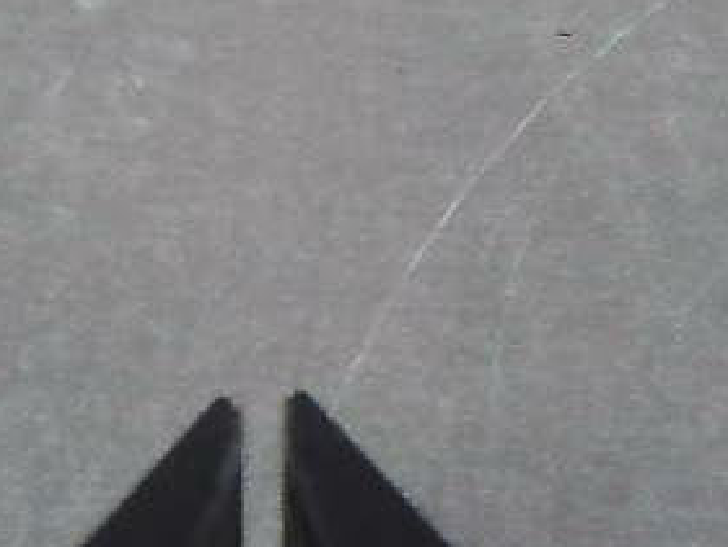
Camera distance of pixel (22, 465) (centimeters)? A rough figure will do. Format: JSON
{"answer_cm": 27}

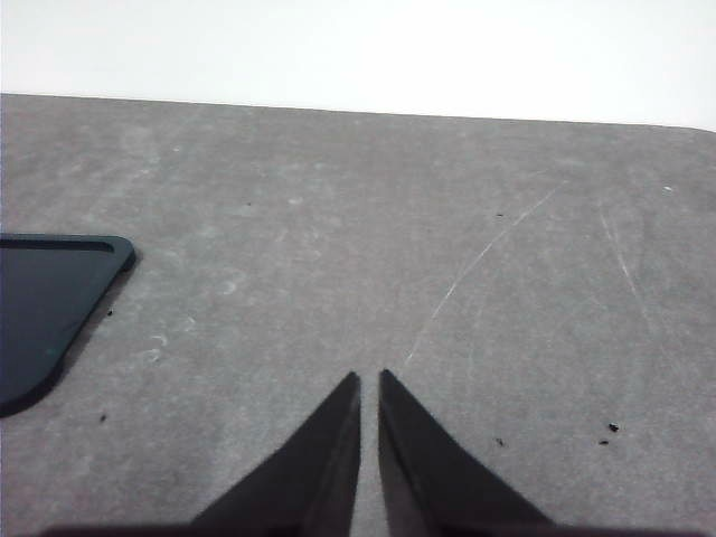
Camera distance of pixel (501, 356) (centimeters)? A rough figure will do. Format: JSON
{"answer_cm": 31}

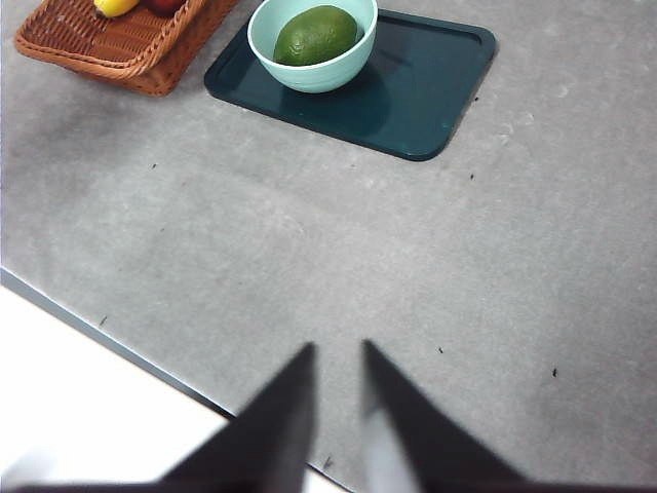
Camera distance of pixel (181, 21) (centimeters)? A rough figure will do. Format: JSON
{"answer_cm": 45}

